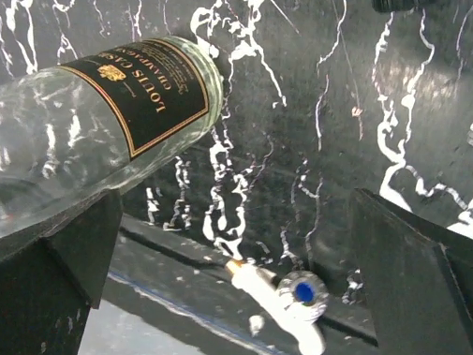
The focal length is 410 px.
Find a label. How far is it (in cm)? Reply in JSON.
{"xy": [145, 77], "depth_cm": 22.8}
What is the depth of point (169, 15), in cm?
29.8
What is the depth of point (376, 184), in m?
0.273
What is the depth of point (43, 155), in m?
0.181
